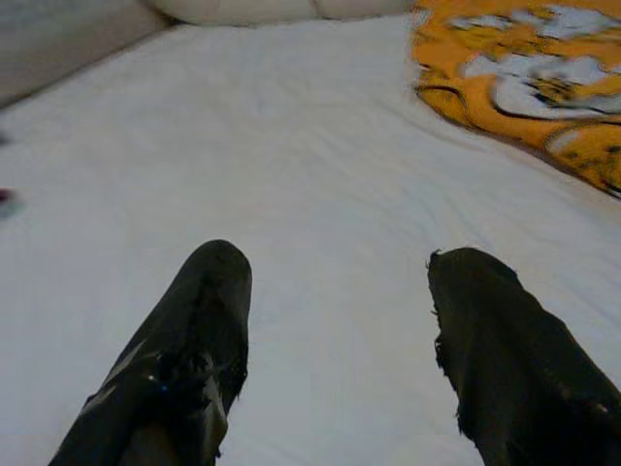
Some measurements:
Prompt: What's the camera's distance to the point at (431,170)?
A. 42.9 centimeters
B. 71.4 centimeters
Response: A

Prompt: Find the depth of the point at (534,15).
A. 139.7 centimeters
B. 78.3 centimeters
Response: B

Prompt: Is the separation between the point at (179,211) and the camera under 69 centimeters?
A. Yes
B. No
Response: A

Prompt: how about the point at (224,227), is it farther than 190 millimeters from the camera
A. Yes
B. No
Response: A

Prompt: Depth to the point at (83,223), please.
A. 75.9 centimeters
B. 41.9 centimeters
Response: B

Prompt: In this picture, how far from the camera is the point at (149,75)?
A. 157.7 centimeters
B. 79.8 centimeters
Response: B

